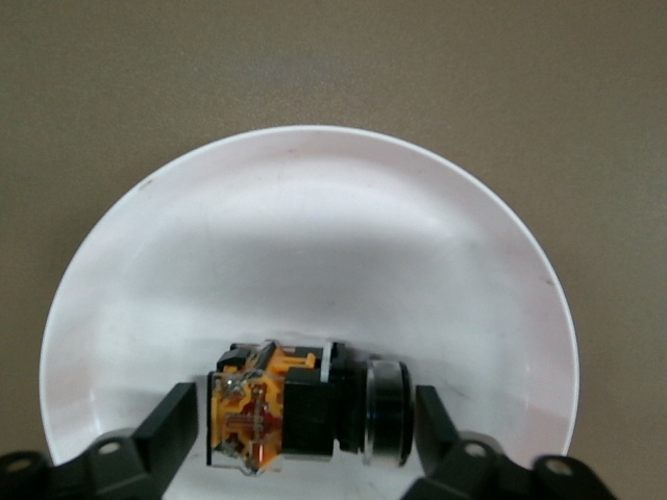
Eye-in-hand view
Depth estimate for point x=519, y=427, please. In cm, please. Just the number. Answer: 15.4
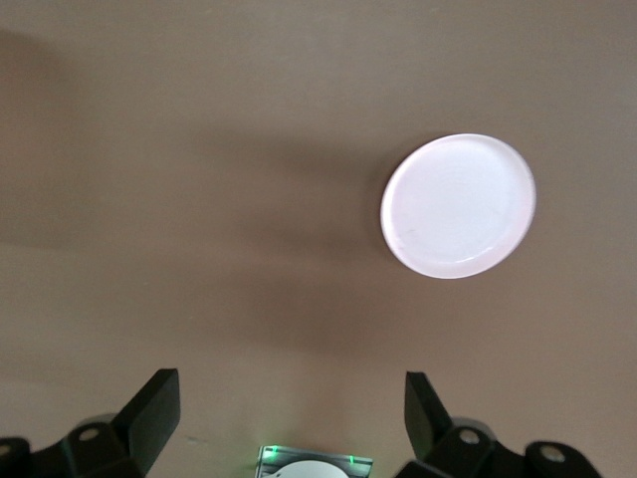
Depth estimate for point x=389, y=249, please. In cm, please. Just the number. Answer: 51.2
